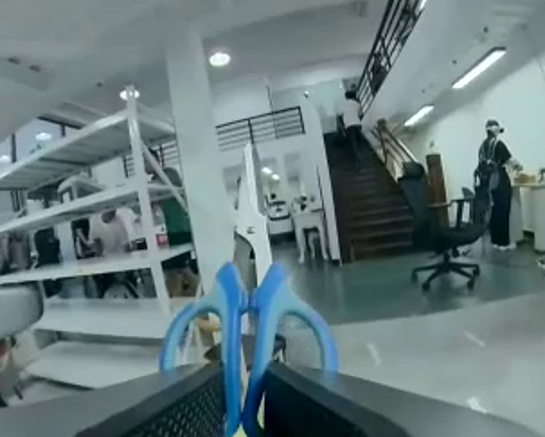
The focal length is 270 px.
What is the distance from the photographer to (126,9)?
1511 millimetres

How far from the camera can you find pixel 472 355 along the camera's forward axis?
1450 mm

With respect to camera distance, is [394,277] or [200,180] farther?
[394,277]

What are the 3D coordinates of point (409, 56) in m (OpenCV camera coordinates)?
(1.755, -2.055, 2.998)

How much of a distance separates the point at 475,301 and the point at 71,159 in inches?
120.94

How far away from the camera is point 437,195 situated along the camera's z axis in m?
2.962

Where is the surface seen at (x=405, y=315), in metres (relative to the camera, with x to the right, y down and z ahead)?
(0.932, 0.667, 1.729)

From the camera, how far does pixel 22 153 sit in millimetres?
4357

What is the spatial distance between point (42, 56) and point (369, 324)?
3.288 meters

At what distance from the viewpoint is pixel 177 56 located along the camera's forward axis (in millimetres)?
1681

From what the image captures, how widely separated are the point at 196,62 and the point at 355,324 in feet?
7.039

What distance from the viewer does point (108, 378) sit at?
1.508 m

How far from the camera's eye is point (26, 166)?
4.739ft

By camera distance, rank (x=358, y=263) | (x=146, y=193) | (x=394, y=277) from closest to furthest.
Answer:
(x=146, y=193)
(x=394, y=277)
(x=358, y=263)

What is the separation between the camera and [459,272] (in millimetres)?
2039

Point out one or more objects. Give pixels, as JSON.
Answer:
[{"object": "scissors", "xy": [241, 321]}]

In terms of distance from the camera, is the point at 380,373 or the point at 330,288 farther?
the point at 330,288

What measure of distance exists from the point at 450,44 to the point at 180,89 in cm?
300.0
